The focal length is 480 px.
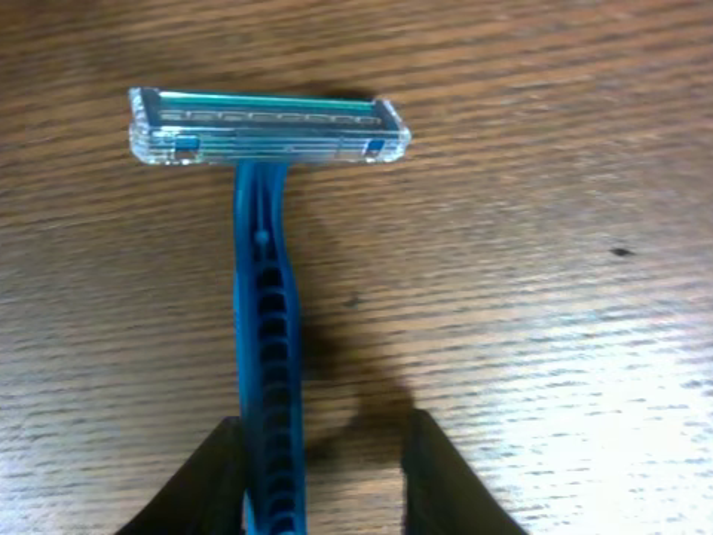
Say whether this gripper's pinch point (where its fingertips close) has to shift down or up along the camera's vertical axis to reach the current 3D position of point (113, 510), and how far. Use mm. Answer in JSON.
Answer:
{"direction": "down", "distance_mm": 19}

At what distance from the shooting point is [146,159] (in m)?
0.07

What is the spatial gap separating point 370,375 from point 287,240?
0.03 meters

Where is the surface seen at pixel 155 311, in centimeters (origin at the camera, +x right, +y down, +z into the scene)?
(-4.1, 0.9, 9.3)

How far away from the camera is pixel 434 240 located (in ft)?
0.31

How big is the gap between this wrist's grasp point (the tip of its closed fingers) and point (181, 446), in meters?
0.03

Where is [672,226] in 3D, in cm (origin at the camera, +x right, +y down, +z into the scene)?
(5.8, -0.8, 9.5)

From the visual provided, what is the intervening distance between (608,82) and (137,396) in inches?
4.26

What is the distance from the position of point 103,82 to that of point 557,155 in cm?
8.5

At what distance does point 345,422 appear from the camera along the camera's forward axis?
9.9 centimetres

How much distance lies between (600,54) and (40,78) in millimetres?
102

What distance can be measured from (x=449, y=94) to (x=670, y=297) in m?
0.06

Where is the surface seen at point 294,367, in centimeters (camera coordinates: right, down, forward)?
(-1.2, 1.9, 9.2)

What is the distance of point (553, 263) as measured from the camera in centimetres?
9.5

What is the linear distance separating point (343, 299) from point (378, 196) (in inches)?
0.82

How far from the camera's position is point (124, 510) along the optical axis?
100mm

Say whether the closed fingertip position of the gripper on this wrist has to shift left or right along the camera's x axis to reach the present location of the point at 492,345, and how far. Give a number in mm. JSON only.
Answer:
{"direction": "right", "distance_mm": 36}

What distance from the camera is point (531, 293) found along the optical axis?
0.10 meters

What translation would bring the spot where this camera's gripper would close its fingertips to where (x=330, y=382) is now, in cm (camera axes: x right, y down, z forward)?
(0.5, -1.1, 0.3)

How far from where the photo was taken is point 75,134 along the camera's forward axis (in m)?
0.09

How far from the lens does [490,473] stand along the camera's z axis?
102mm

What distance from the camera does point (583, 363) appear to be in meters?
0.10
